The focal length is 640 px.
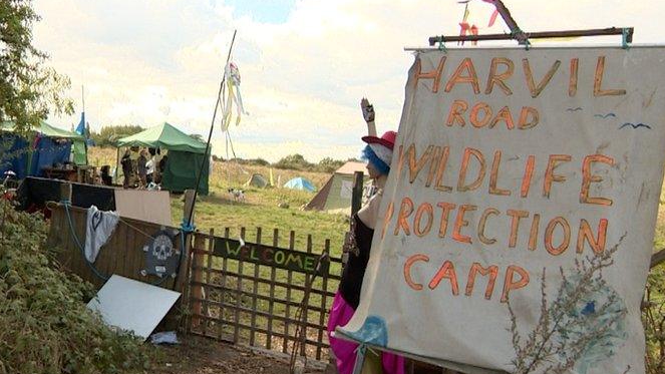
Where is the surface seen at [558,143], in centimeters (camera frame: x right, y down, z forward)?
(118, -22, 349)

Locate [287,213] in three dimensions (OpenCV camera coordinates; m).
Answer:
(-1.39, 0.80, 19.50)

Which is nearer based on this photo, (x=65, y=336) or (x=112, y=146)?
(x=65, y=336)

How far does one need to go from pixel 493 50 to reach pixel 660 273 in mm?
2360

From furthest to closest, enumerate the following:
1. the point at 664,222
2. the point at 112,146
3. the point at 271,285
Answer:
the point at 112,146
the point at 664,222
the point at 271,285

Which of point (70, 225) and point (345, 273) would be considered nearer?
point (345, 273)

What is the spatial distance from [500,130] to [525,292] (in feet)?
2.96

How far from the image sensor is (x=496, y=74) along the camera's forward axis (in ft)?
12.2

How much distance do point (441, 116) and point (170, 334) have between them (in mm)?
3757

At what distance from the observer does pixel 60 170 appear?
16.9 meters

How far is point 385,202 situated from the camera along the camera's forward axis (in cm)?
379

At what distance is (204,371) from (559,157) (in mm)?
3589

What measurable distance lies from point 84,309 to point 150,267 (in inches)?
39.3

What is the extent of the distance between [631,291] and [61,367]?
12.9 feet

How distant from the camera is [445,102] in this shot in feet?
12.4

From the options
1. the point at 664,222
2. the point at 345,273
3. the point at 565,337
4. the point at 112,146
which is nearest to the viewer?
the point at 565,337

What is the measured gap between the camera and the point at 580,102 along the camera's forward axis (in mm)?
3493

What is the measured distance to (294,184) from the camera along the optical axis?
28.9 metres

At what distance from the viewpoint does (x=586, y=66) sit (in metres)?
3.53

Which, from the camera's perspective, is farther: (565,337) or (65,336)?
(65,336)

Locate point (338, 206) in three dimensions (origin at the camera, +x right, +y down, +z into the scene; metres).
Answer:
(0.18, 0.64, 21.21)

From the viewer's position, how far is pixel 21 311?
15.7ft

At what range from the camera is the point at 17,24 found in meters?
7.85
